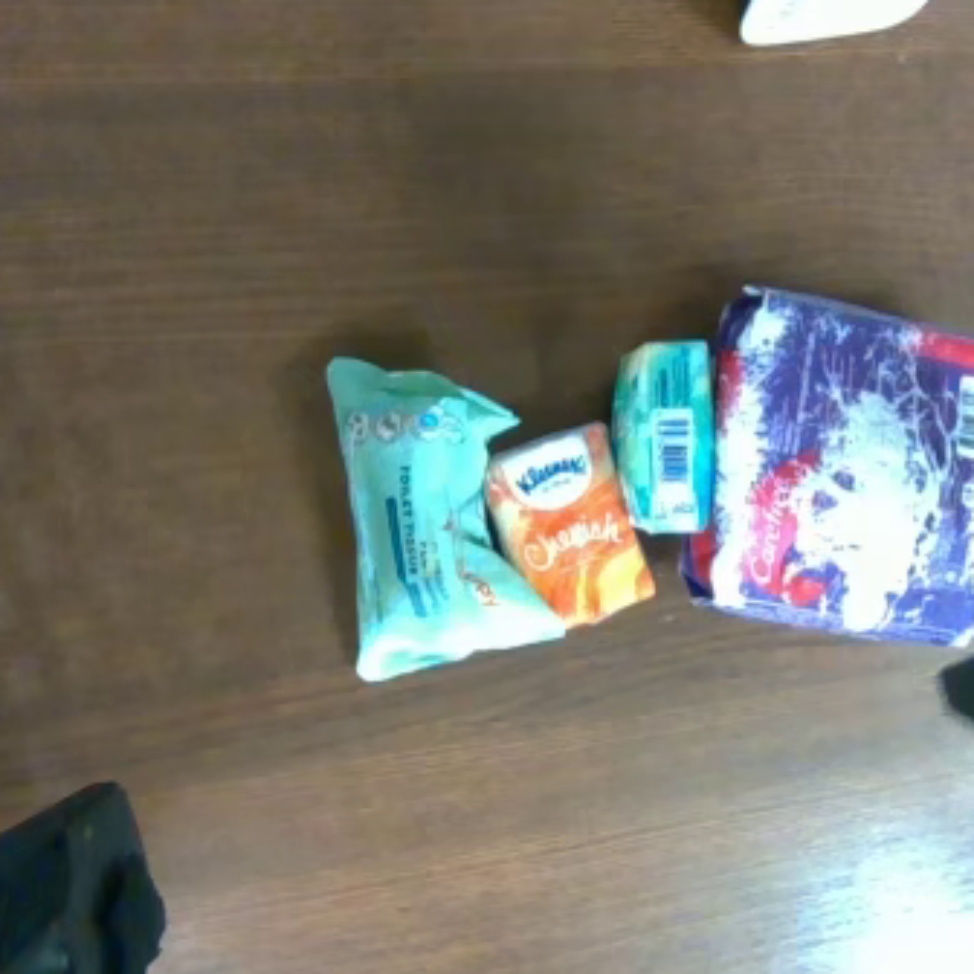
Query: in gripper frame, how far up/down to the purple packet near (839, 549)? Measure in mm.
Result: It's 109 millimetres down in the gripper's frame.
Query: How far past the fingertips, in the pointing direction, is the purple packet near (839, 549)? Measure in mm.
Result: Approx. 252 millimetres.
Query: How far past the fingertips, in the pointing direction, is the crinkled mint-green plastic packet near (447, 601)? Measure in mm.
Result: Approx. 230 millimetres.
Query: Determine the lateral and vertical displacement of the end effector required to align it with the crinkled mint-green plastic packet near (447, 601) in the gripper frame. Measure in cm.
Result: Move 6.3 centimetres left and 11.9 centimetres down.
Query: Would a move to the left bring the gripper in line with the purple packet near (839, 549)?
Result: No.
